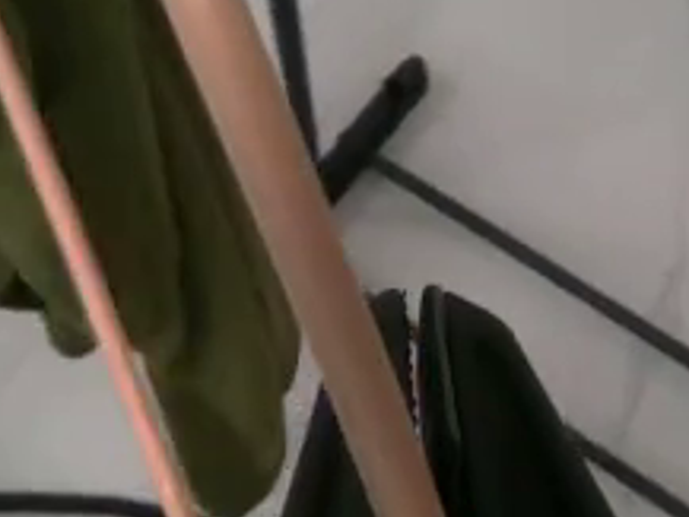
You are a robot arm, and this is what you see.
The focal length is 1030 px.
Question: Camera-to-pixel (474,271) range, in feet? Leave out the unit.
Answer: 3.7

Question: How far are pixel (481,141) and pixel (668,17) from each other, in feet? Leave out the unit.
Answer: 0.9

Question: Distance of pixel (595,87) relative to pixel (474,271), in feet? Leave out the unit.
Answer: 0.9

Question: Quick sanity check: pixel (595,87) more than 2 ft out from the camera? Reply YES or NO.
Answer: YES

